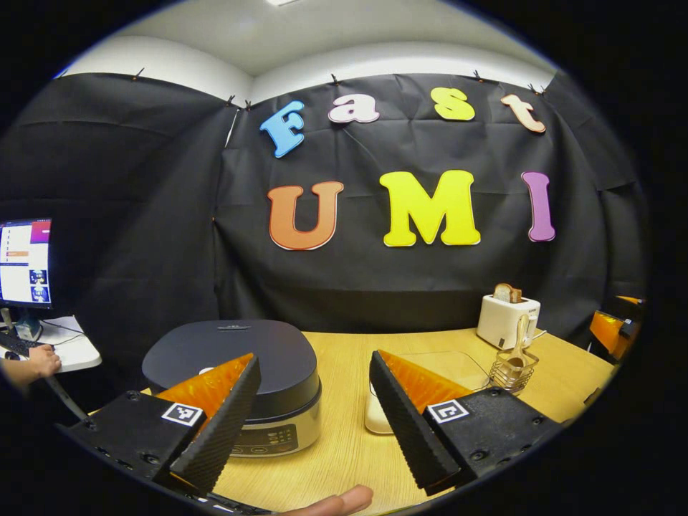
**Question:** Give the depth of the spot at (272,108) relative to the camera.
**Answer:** 89.9 centimeters

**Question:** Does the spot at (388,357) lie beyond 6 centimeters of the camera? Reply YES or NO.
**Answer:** YES

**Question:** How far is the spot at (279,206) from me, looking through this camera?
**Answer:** 83.6 centimeters

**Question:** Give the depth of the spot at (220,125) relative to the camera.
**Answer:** 85.9 centimeters

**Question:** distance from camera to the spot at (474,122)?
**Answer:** 63.8 centimeters

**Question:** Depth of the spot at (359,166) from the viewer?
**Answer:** 76.4 centimeters

